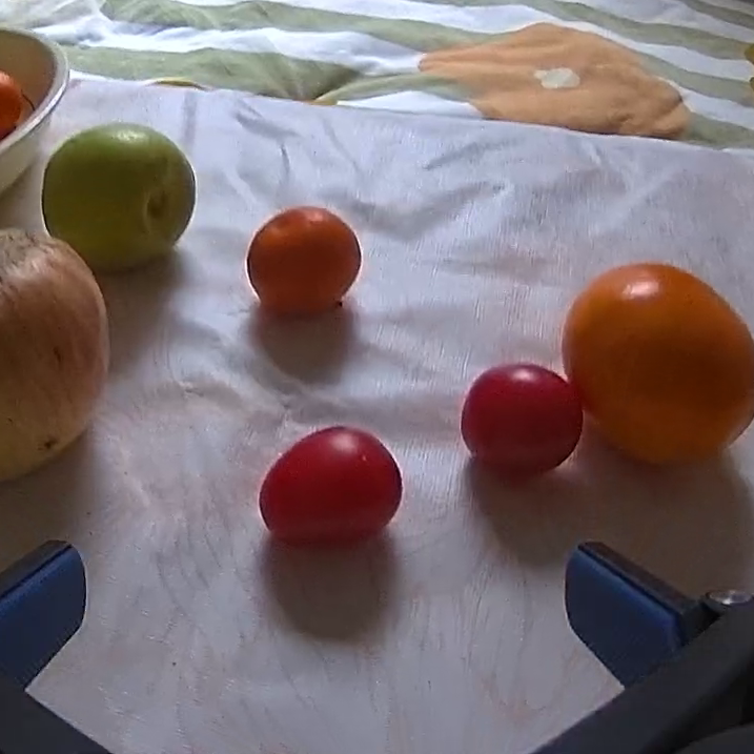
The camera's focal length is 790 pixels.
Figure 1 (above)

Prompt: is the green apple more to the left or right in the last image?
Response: Left.

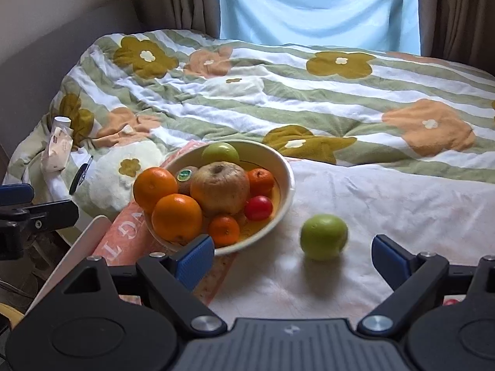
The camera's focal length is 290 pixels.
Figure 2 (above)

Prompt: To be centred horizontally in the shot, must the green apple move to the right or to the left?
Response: Left.

